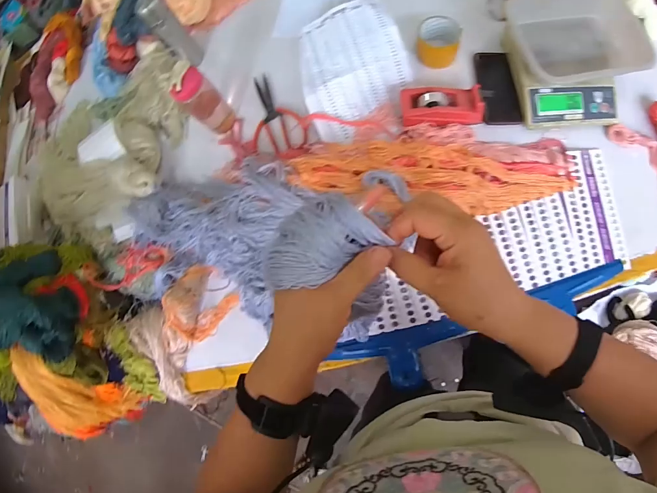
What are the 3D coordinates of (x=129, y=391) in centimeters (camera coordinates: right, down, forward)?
(-42.5, 29.1, 71.2)

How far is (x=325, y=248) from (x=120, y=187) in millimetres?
597

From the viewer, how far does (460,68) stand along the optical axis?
69.1 cm

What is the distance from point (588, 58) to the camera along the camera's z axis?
21.66 inches

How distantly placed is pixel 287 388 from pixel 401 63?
23.19 inches

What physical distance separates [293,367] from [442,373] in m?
1.002

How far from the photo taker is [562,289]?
59.7 cm

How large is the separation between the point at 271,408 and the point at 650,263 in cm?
68.7

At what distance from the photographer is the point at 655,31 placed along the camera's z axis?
23.63 inches

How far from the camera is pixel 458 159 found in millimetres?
643

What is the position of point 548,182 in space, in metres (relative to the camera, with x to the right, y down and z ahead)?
(0.382, -0.113, 0.620)

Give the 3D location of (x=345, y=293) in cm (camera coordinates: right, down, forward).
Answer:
(1.2, 3.6, 30.6)

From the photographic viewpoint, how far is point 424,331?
2.096ft

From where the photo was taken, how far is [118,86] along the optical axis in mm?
826

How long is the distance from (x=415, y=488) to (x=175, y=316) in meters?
0.565

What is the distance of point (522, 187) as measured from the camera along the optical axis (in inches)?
24.66

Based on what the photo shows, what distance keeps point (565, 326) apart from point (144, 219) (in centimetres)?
70.6

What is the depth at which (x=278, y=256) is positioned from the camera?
30.7 cm
